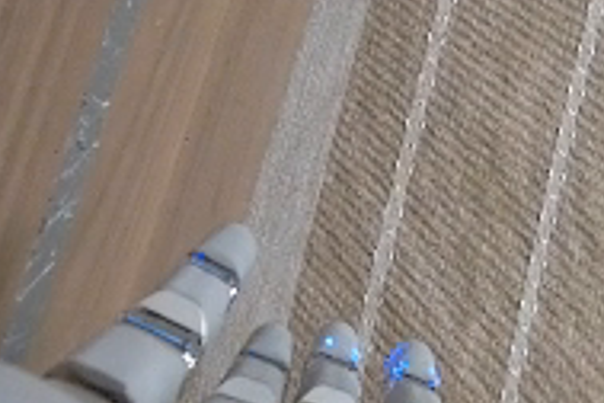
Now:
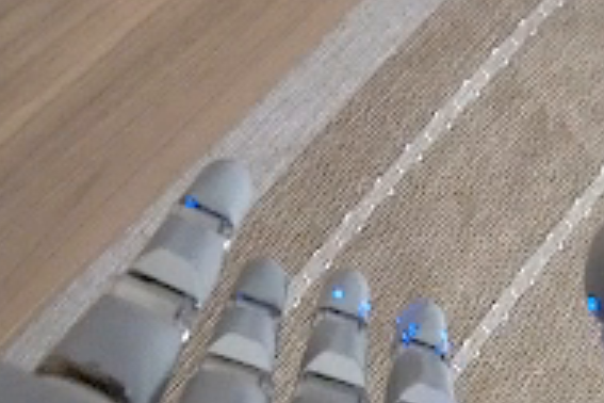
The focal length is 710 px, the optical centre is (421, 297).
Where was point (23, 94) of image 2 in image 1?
[176, 130]
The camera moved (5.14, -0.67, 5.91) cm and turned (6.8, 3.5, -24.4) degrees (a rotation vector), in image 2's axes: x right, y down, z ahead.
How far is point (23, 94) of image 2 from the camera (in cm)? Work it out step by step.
Same point in image 1: (176, 130)
Lens distortion: small, but non-square pixels can throw off triangulation
Depth ≈ 27.4 cm
